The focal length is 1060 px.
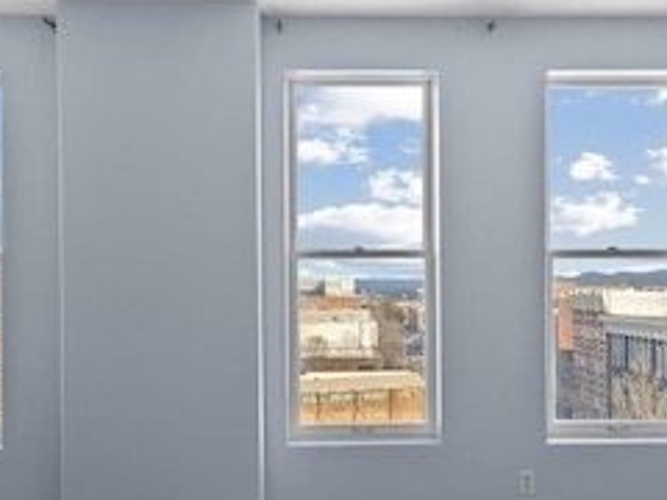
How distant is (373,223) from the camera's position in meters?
5.47

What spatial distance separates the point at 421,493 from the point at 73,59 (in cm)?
270

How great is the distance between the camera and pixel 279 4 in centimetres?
514

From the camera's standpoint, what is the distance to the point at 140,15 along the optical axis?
5080mm

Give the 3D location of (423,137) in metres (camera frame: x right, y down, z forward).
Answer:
(0.47, -0.58, 5.49)

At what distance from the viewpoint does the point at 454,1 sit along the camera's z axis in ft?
16.7

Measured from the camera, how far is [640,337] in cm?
544

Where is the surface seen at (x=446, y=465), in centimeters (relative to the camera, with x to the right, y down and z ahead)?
(57, 109, 528)

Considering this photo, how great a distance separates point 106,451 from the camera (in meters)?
4.97

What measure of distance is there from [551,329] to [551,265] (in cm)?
33

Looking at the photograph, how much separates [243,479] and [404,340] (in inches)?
43.6

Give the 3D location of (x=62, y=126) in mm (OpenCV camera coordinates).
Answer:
(-1275, -578, 5063)

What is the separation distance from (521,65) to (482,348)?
1.45m

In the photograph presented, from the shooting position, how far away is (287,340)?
539 cm

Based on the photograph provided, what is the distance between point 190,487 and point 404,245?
162cm

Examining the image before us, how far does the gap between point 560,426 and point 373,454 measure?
0.97m

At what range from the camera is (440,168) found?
539 cm

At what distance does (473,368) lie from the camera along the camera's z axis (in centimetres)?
534
